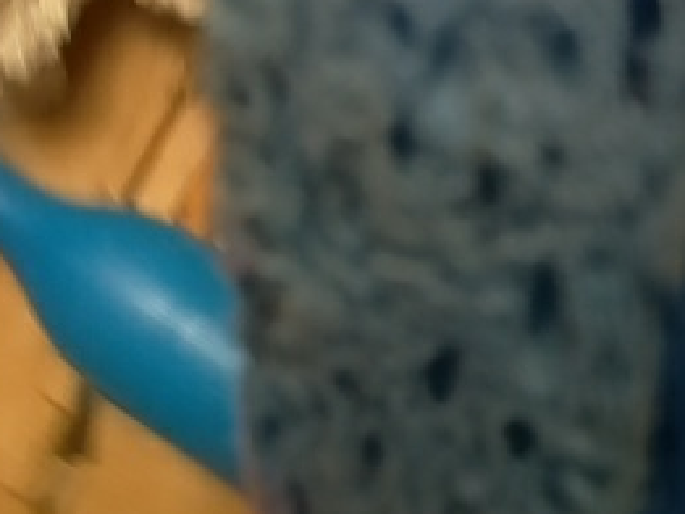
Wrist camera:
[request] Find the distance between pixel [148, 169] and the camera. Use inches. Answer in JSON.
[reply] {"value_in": 7.6}
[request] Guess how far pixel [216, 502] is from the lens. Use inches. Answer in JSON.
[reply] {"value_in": 7.0}
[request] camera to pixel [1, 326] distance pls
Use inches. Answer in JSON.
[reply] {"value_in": 7.2}
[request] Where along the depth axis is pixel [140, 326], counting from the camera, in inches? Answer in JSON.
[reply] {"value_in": 6.3}
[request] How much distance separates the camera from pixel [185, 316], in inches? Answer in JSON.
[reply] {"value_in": 6.3}
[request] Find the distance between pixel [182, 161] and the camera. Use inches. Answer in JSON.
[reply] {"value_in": 7.6}
